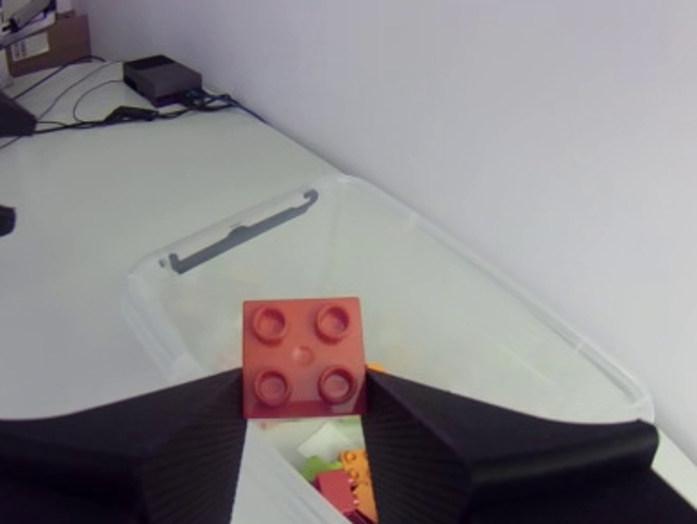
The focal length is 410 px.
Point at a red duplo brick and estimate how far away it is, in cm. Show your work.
Pixel: (304, 369)
Endpoints: (243, 360), (363, 356)
Size in the image = √((363 − 243)² + (360 − 356)²) = 120 px
Actual size ≈ 3.0 cm
Depth = focal length × actual size / size in the image = 410 × 3.0 / 120 = 10.2 cm
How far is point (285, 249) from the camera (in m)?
0.294
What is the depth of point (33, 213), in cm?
49.7
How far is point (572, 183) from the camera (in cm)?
37.7
